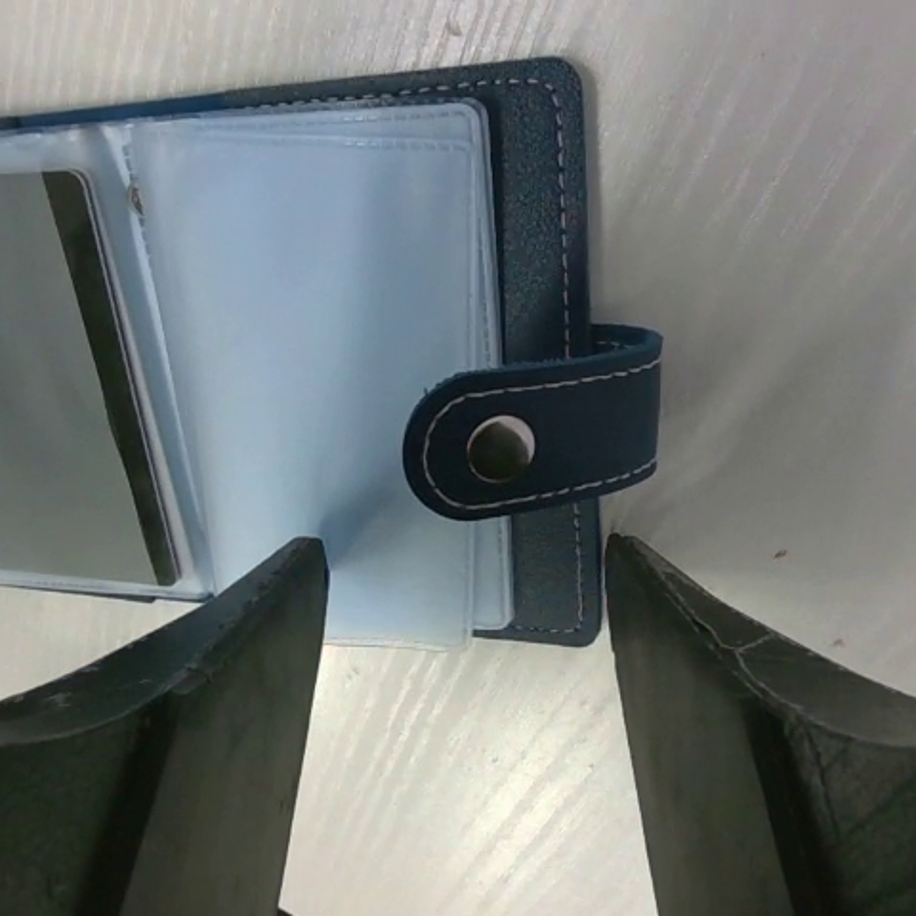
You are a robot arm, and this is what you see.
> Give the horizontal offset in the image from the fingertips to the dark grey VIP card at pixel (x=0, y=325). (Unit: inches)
The TCP must translate sideways to align with the dark grey VIP card at pixel (x=0, y=325), by 3.6 inches left.
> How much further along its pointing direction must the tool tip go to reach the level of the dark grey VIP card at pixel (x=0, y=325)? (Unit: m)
For the fingertips to be even with the dark grey VIP card at pixel (x=0, y=325), the arm must advance 0.040 meters.
